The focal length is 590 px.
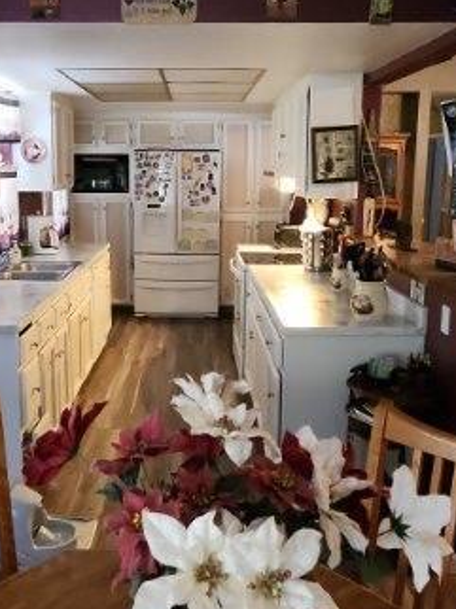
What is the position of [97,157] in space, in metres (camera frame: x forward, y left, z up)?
(5.56, 1.31, 1.46)

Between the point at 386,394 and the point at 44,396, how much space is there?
1.73 meters

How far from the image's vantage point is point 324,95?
3458 millimetres

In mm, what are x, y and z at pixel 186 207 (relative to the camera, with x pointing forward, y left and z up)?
(5518, 431, 956)

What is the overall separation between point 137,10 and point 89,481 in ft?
7.26

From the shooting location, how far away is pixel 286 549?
65 centimetres

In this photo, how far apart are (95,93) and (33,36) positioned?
2.25m

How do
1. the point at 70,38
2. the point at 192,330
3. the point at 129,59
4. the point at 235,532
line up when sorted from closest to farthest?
the point at 235,532 < the point at 70,38 < the point at 129,59 < the point at 192,330

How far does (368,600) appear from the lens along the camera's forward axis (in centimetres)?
125

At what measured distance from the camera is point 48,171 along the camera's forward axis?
450cm

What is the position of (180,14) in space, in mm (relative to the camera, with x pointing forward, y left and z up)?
(2224, 198, 1150)

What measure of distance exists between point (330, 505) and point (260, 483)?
102 mm

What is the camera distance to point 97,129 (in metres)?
5.55

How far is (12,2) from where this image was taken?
216cm

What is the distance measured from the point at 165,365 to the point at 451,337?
2563mm

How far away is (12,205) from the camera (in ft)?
14.8

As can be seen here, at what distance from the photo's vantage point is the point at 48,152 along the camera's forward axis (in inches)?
176

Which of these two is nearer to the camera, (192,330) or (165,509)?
(165,509)

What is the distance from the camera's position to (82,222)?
5.68 metres

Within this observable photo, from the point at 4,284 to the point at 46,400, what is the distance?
86 cm

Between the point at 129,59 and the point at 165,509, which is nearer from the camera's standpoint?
the point at 165,509

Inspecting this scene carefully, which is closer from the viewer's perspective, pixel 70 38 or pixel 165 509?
pixel 165 509

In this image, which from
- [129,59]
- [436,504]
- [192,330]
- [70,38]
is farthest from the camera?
[192,330]
